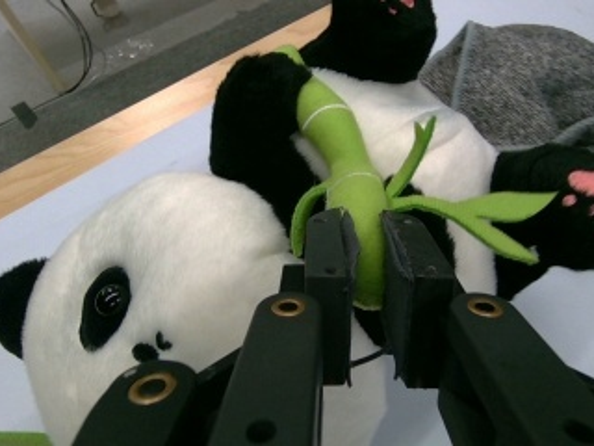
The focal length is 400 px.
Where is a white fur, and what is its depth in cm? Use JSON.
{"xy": [192, 233], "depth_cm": 12.6}
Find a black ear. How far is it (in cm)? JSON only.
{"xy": [13, 283], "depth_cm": 15.2}
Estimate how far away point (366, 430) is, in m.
0.141
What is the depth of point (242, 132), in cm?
16.3
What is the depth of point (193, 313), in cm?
11.5
